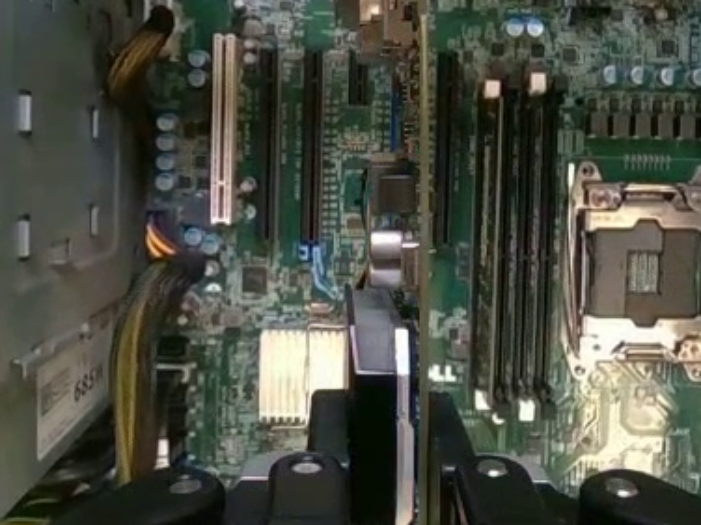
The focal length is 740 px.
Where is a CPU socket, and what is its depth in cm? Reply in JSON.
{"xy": [647, 259], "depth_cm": 34.4}
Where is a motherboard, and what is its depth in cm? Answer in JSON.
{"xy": [631, 134], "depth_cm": 34.0}
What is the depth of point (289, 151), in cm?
34.1
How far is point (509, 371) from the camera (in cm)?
34.4
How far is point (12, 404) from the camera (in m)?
0.22
